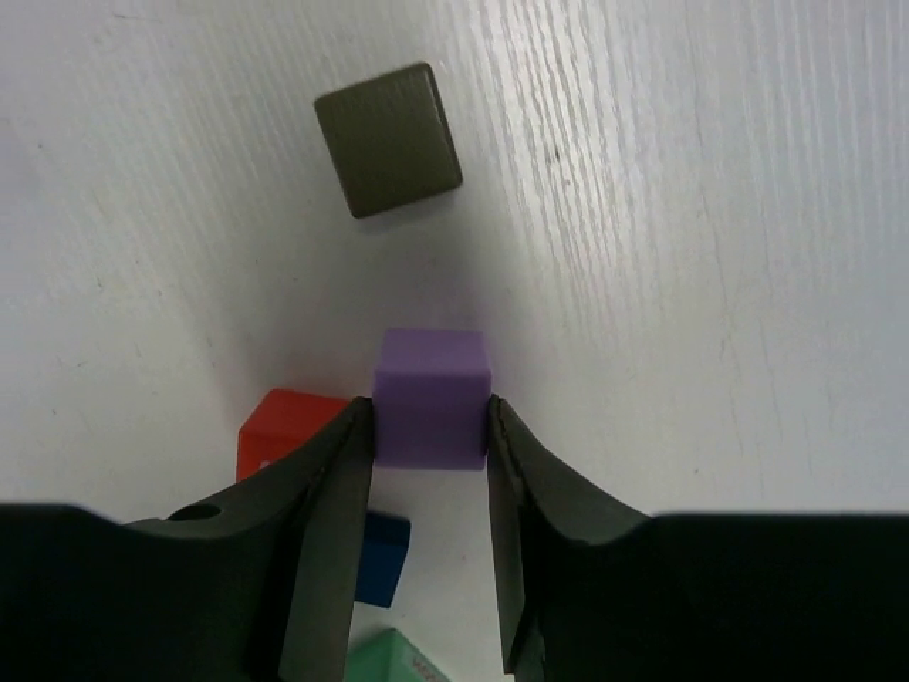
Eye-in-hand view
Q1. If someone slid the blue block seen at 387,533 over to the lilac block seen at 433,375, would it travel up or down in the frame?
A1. up

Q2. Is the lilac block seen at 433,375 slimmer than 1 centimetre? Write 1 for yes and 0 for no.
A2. 0

